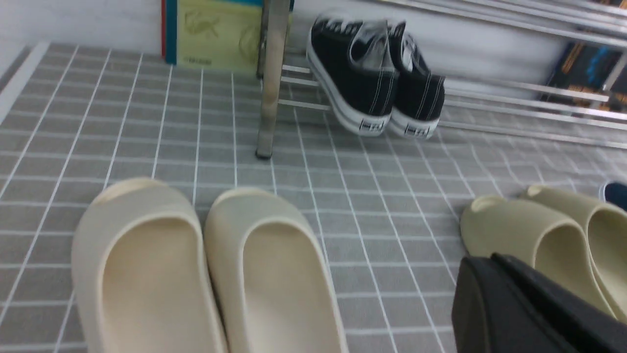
Q1. I'm trying to figure out how much farther back pixel column 435, row 267 is than pixel column 288, row 305. Any idea in centimetres?
A1. approx. 10.1 centimeters

Q2. Between pixel column 424, row 153 and pixel column 154, row 318, which is further from where the shot was taken?
A2. pixel column 424, row 153

Q3. Estimate how far from the lens pixel column 222, row 163 is. Report lengths in centimetres.
A3. approx. 55.4 centimeters

